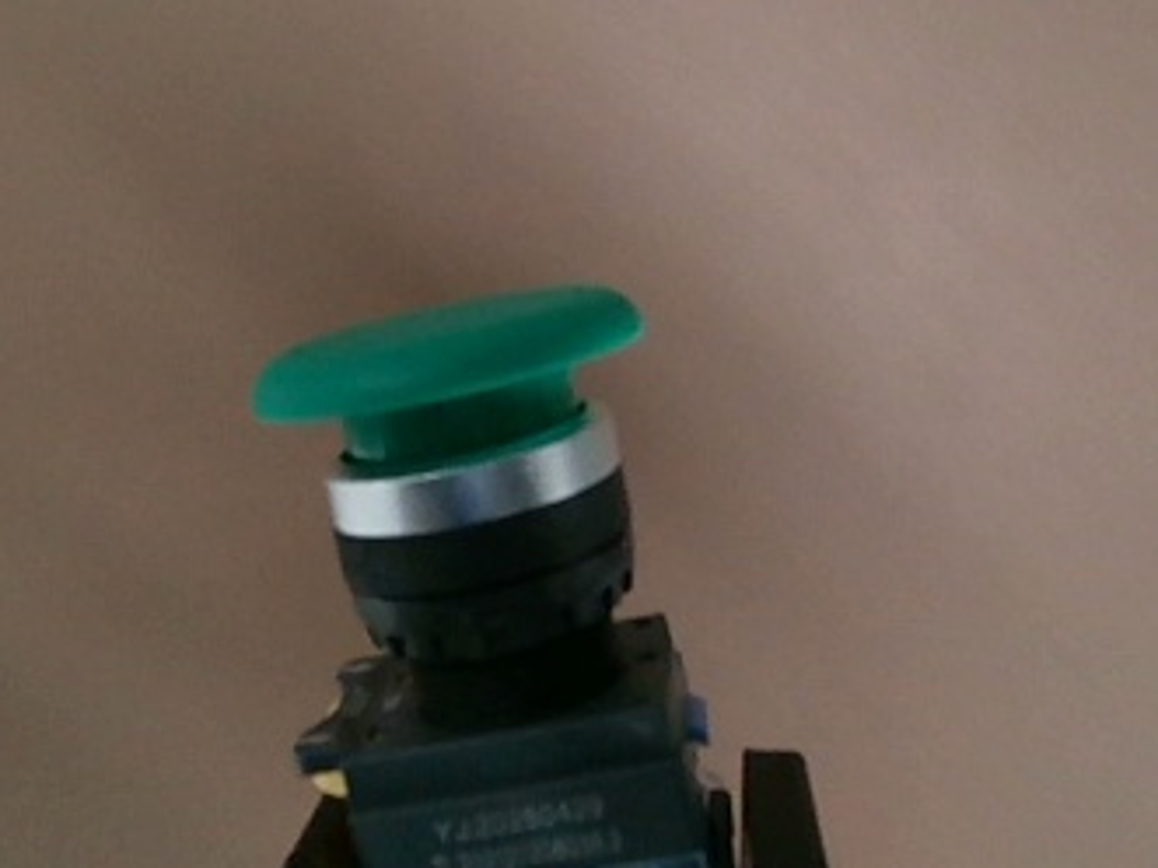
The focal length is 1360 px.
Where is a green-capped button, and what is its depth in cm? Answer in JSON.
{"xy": [460, 383], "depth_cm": 13.3}
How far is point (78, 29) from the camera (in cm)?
33.9
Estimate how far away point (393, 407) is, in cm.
13.4
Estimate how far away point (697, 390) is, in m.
0.35
